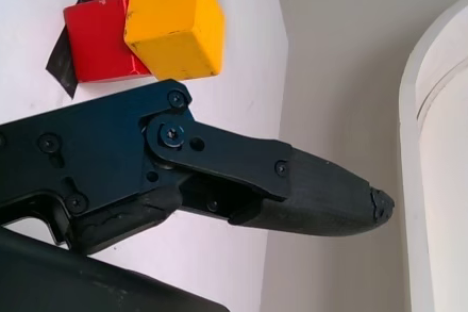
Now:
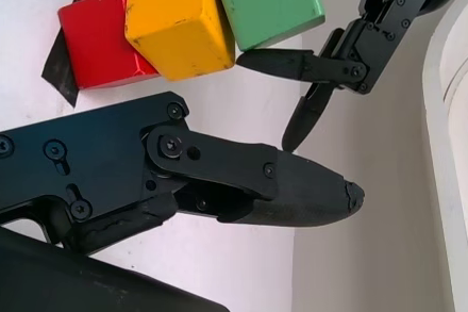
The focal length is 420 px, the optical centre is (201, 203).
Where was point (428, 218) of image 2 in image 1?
[394, 226]
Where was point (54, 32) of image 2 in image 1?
[59, 29]
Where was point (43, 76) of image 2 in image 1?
[46, 68]
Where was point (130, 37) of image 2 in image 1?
[128, 41]
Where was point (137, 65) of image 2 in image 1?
[133, 65]
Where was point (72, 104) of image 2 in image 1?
[71, 96]
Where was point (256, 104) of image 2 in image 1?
[241, 106]
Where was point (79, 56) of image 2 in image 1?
[80, 53]
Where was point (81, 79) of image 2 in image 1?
[80, 73]
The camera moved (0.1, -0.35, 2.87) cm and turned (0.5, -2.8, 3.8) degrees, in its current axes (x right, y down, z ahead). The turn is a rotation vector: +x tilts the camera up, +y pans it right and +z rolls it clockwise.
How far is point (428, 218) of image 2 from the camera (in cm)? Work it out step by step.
Same point in image 1: (394, 226)
Lens distortion: small
With the camera's turn undone = (394, 226) rotated by (-0.5, 2.8, -3.8) degrees = (421, 216)
Parallax in x = 421 - 428 = -7 px, too small to triangulate
Estimated depth ~ 78.1 cm
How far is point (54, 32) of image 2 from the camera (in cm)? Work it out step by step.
Same point in image 1: (59, 29)
Lens distortion: small
With the camera's turn undone = (59, 29) rotated by (-0.5, 2.8, -3.8) degrees = (71, 45)
Parallax in x = 71 - 54 = 17 px
Pixels from centre = 71 - 201 = -130 px
Depth = (focal length * move right - pixels from centre * move ahead) / parallax = (420 * 0.1 - (-130) * 2.87) / 17 = (42 - (-373.1)) / 17 = 415.1 / 17 = 24.4 cm
